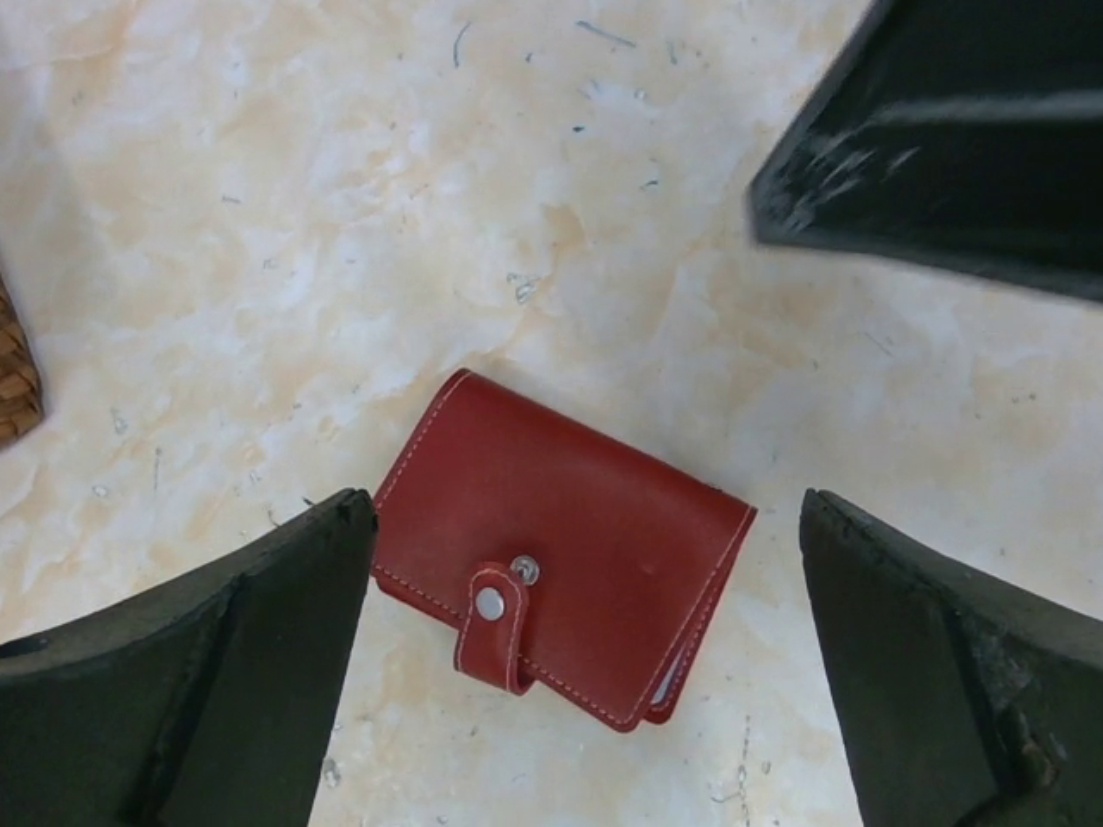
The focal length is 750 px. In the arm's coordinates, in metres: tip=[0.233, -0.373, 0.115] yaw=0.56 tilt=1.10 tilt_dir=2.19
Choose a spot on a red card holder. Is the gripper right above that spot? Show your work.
Red card holder: pixel (559, 543)
Going straight down, the gripper lands at: (612, 536)
Gap right in the image ~ -0.017 m
Gap up in the image ~ -0.002 m
Image right, in the arm's axes = (cos(yaw), sin(yaw)) = (cos(0.56), sin(0.56)) = (0.847, 0.531)
Image up, in the arm's axes = (-sin(yaw), cos(yaw)) = (-0.531, 0.847)
Move = gap right * image right + gap up * image up = -0.017 * (0.847, 0.531) + (-0.002) * (-0.531, 0.847) = (-0.013, -0.011) m
New position = tip + move = (0.233, -0.373) + (-0.013, -0.011) = (0.220, -0.384) m
Distance to move = sqrt((-0.013)**2 + (-0.011)**2) = 0.017 m
Lined up (within 0.02 m)? 0.017 < 0.02, so yes
